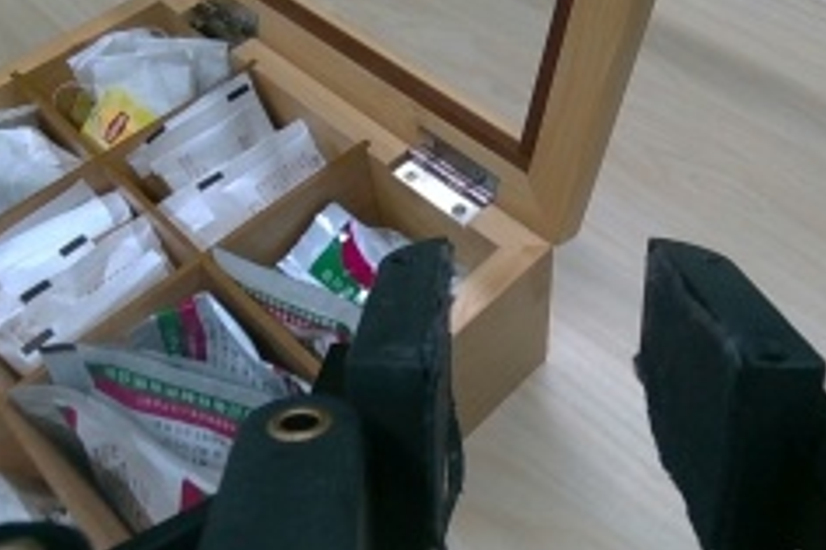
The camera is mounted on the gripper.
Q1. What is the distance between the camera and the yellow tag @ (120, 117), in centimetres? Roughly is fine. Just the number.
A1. 31

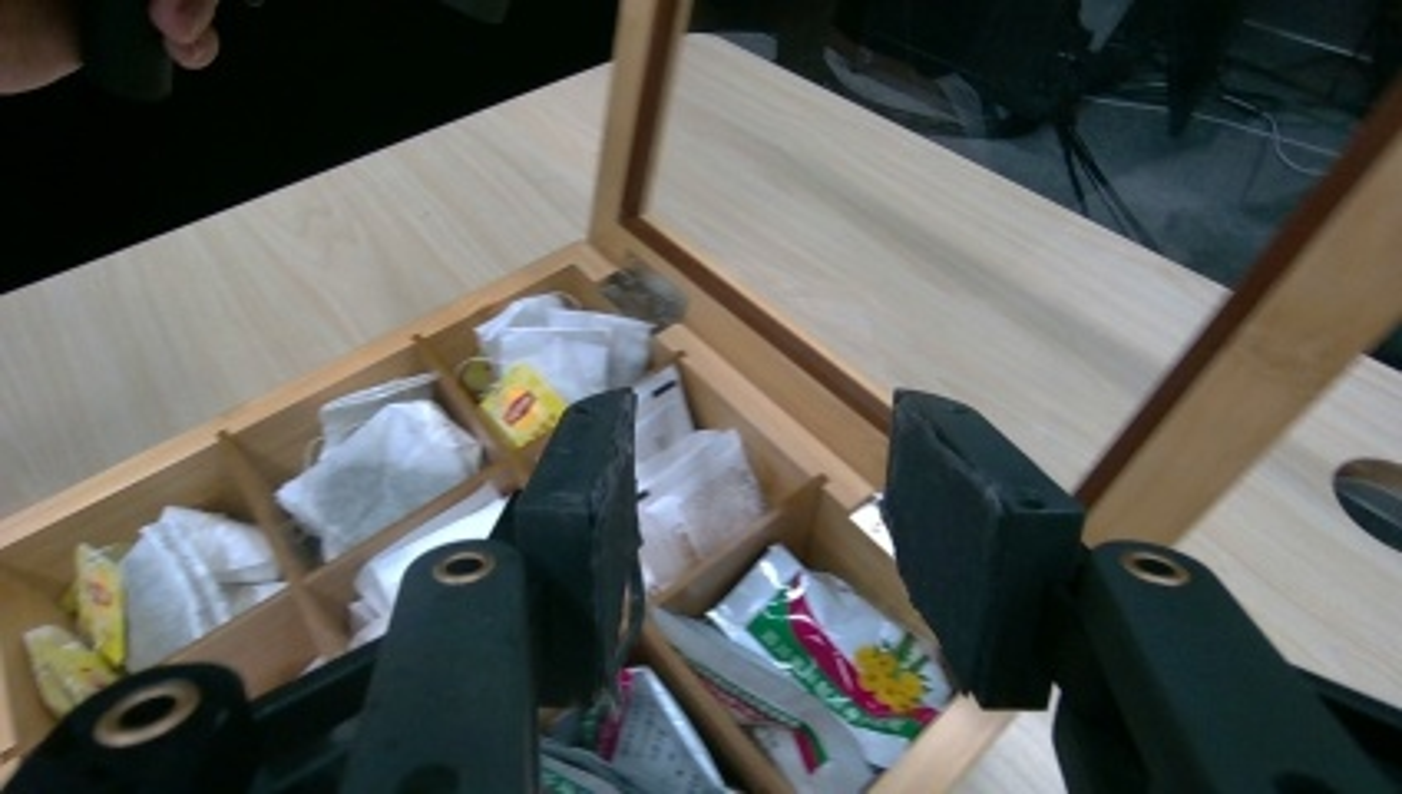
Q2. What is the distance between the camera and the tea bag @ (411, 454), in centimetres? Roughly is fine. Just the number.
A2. 24

